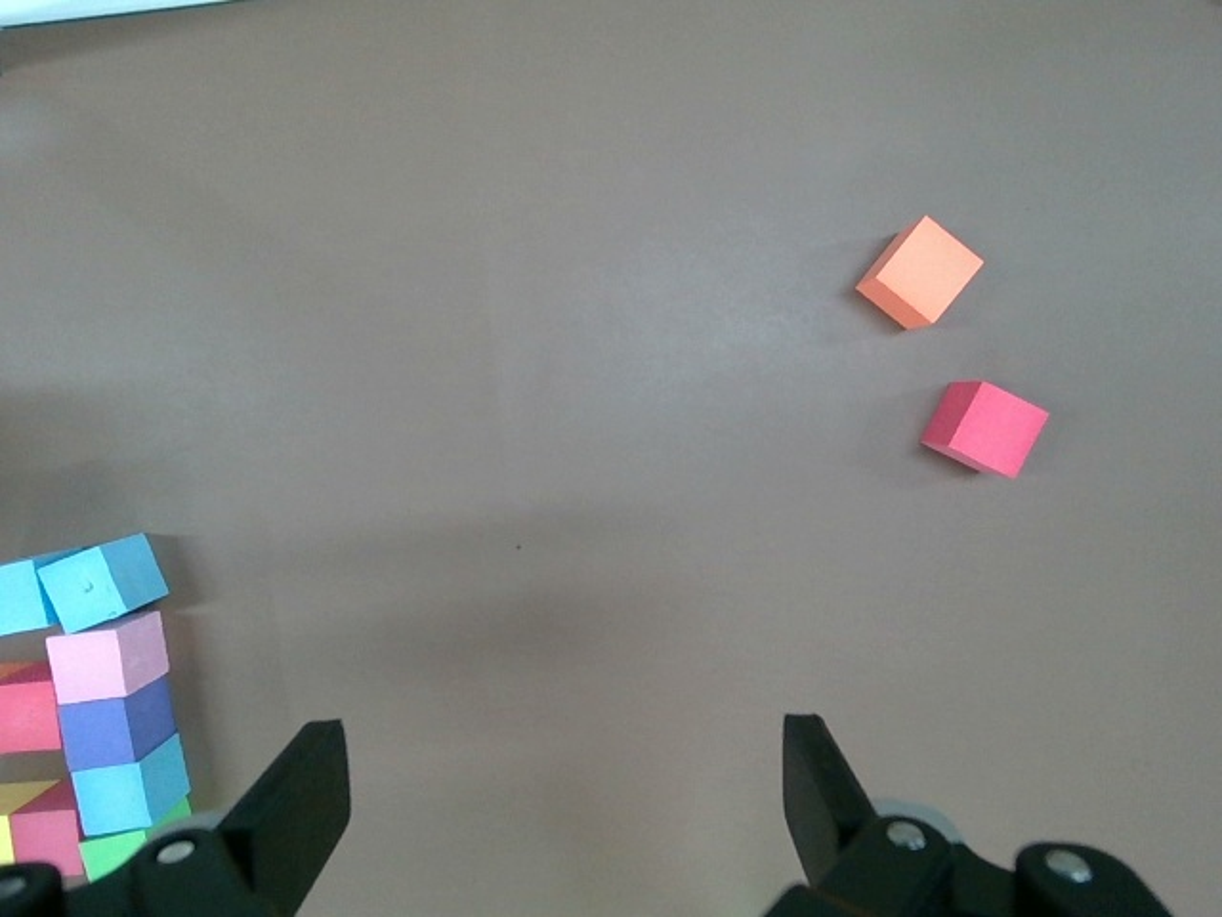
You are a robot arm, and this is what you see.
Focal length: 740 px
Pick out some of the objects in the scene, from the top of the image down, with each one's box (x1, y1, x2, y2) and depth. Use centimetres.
orange cube: [855, 216, 983, 329]; 58.3 cm
pink cube: [920, 380, 1048, 478]; 59.7 cm
light blue cube: [38, 533, 168, 632]; 61.7 cm
light blue cube: [0, 548, 80, 636]; 60.7 cm
pink cube: [46, 609, 168, 705]; 63.1 cm
dark blue cube: [59, 676, 176, 772]; 63.2 cm
light blue cube: [71, 734, 191, 837]; 64.0 cm
pink cube: [8, 779, 84, 877]; 64.9 cm

